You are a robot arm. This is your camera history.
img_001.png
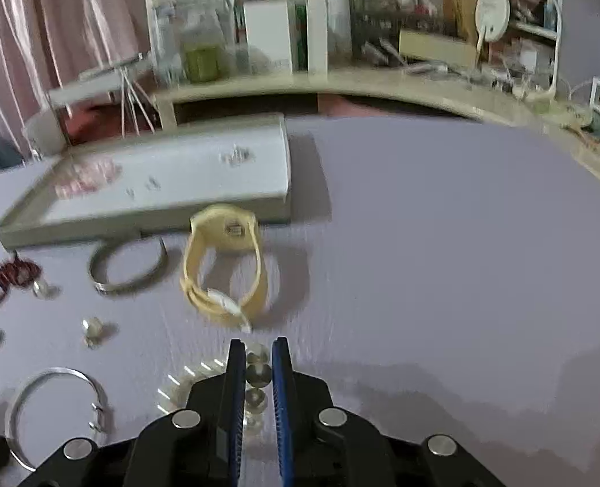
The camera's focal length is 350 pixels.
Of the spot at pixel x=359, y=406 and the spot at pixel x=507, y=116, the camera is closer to the spot at pixel x=359, y=406.
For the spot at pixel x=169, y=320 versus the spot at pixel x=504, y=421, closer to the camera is the spot at pixel x=504, y=421.
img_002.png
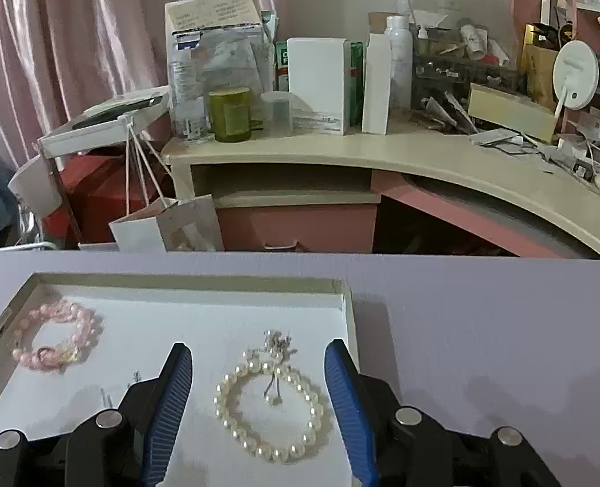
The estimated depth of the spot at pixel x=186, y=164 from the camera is 59.0 cm.
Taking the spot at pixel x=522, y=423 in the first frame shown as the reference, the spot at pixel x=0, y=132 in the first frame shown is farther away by 79.5 cm.
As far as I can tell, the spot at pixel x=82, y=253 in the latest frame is 34.8 cm from the camera.
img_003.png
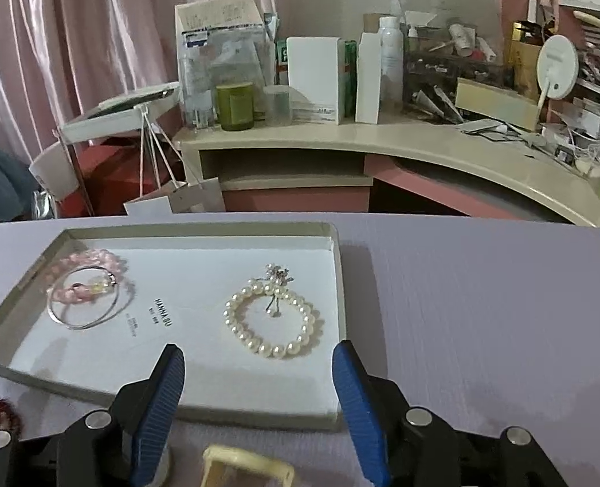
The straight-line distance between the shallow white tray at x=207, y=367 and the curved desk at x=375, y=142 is 53.9 cm.
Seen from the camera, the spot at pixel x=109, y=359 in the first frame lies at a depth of 18.1 cm.
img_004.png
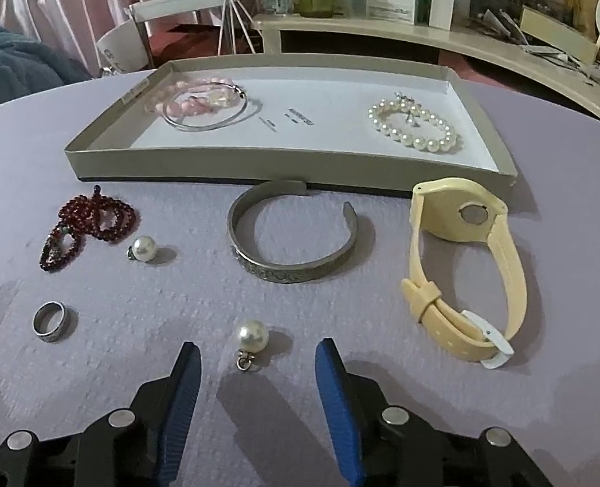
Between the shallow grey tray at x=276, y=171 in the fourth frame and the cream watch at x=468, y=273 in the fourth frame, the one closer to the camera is the cream watch.
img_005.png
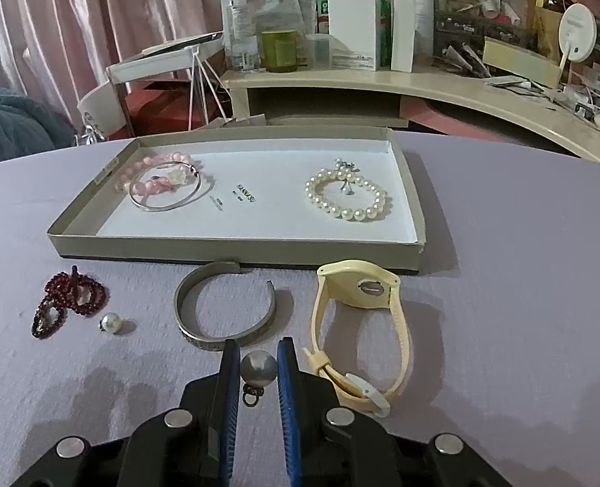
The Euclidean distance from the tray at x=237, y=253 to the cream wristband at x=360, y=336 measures 9.8 cm.
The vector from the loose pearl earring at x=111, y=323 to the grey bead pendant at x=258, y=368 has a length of 13.6 cm.
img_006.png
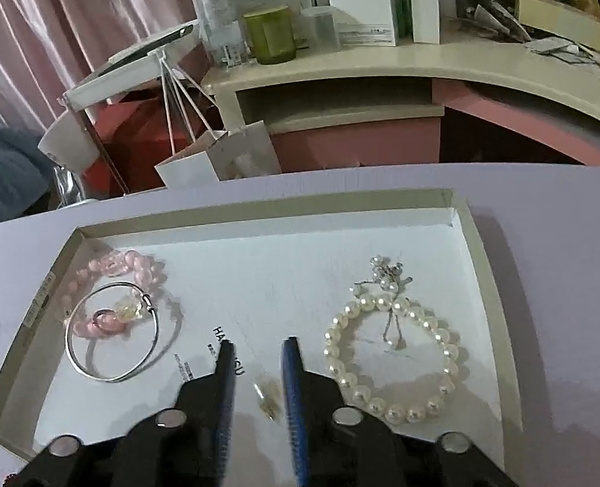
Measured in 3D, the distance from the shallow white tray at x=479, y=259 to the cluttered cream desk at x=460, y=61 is 44.8 cm.
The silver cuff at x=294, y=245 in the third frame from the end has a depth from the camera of 17.6 cm.
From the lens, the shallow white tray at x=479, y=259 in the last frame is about 18.0 cm away.
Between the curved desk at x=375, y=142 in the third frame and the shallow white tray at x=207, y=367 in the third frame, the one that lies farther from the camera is the curved desk.
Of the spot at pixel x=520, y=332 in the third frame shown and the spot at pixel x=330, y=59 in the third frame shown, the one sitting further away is the spot at pixel x=330, y=59 in the third frame shown.
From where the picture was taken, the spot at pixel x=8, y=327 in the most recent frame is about 23.1 cm away.
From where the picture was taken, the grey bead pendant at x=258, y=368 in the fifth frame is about 11.5 cm away.
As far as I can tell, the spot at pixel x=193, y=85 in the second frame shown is 57.6 cm from the camera.
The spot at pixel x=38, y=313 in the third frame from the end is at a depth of 14.2 cm.
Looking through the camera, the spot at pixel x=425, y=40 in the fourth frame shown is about 57.2 cm away.
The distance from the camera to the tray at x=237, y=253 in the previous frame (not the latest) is 23.5 cm.
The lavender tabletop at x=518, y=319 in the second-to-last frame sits 20.0 cm from the camera.
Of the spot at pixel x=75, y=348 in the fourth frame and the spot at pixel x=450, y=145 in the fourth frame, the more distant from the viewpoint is the spot at pixel x=450, y=145 in the fourth frame.
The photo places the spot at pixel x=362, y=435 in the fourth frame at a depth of 7.2 cm.
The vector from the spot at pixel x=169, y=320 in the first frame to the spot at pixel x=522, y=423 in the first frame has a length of 21.6 cm.
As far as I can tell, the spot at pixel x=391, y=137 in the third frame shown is 66.3 cm from the camera.
